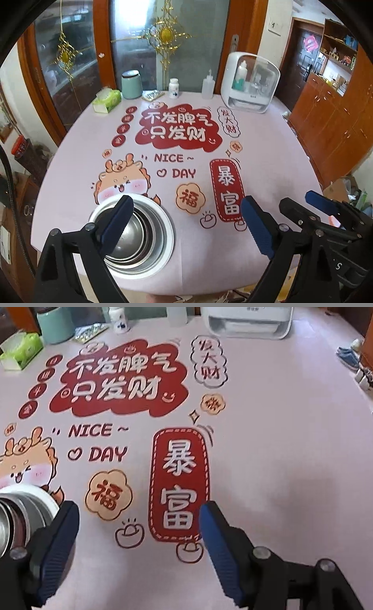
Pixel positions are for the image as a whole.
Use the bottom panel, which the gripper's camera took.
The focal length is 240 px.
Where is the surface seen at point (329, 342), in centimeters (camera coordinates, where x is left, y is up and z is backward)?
(-150.3, 108.5, -191.6)

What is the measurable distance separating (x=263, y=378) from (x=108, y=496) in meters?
0.423

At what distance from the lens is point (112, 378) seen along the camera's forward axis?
1.764 feet

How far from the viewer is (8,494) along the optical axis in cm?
30.9

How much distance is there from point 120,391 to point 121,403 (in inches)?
1.51

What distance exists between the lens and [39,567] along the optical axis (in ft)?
0.232

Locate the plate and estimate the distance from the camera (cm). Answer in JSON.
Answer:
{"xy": [47, 500], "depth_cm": 35.3}

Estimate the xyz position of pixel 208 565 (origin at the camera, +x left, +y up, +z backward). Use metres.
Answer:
(-0.036, -0.153, -0.325)

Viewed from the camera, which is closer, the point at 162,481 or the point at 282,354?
the point at 162,481

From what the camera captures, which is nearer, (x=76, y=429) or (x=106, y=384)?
(x=76, y=429)

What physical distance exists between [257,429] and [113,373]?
1.191 ft

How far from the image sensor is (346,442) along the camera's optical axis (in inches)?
16.87

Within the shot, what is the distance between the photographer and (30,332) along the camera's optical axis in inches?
27.26

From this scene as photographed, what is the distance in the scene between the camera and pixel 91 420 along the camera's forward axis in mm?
467

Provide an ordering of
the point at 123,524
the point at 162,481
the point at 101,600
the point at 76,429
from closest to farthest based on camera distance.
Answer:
the point at 101,600
the point at 123,524
the point at 162,481
the point at 76,429

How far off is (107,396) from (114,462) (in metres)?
0.177

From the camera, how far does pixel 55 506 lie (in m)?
0.347

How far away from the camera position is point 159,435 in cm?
44.5
